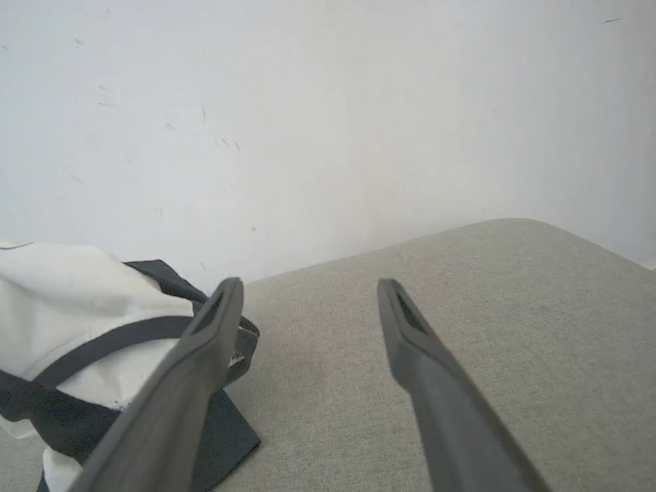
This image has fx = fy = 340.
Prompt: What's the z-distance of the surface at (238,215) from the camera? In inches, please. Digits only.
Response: 24.5

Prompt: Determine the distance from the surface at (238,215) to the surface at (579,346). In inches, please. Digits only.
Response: 20.8

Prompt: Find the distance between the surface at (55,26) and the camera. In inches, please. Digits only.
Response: 18.8

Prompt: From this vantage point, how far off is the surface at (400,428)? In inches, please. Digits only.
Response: 9.3

